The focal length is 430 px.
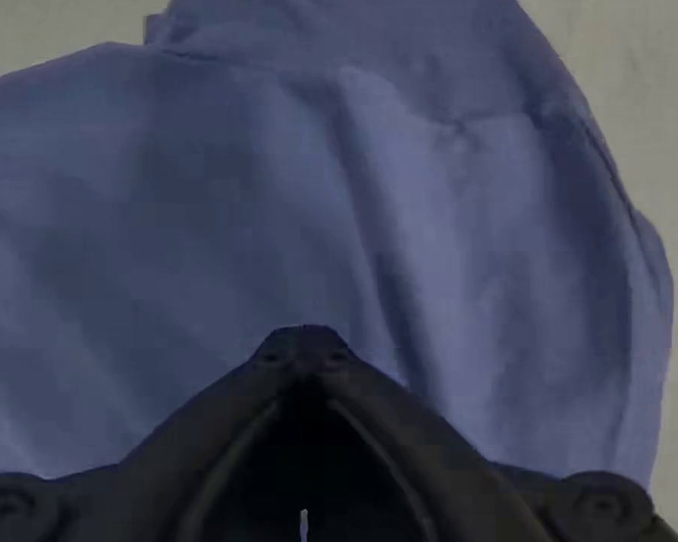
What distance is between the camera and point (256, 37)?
0.18 m

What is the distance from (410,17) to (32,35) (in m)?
0.23

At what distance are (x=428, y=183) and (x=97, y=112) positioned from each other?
0.530ft

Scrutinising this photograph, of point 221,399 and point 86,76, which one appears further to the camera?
point 86,76

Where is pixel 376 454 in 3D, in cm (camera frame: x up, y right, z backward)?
(-3.4, 0.7, -7.6)

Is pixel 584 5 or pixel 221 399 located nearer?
pixel 221 399

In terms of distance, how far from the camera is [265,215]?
0.562ft

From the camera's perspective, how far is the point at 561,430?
14.1 centimetres

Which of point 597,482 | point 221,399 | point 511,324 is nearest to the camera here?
point 597,482

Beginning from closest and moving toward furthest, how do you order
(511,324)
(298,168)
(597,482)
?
(597,482) < (511,324) < (298,168)

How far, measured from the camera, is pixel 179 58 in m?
0.18

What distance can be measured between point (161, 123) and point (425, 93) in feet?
0.40

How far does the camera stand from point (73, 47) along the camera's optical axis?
0.620ft

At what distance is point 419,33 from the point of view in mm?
177

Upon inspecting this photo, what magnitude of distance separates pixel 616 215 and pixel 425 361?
0.10 metres

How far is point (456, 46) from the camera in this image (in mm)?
175

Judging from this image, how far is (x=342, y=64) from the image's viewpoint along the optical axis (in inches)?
6.89

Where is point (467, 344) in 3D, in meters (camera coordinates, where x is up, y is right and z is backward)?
(-0.028, 0.045, -0.151)

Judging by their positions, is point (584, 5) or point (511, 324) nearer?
point (511, 324)

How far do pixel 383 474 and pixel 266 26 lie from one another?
0.20 m

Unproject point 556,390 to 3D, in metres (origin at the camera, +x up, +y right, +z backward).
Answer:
(-0.047, 0.078, -0.144)

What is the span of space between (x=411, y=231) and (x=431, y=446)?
0.10m

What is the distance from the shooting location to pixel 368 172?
16.7 centimetres
